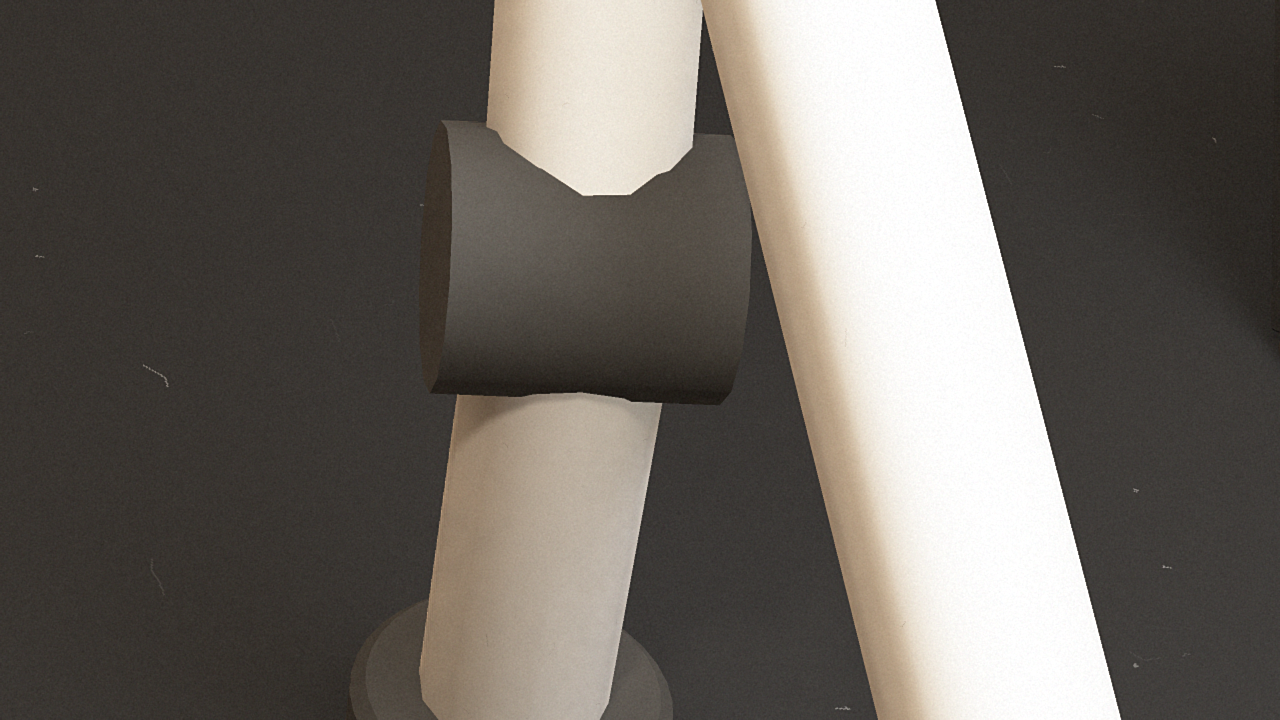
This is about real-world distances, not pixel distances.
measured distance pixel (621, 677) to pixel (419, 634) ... 0.058 meters.
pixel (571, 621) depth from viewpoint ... 1.025 meters.
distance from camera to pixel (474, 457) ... 1.001 meters.
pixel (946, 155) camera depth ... 0.881 meters.
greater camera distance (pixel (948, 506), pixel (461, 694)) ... Pixel (461, 694).
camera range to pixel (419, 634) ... 1.084 meters.
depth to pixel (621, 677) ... 1.081 meters.
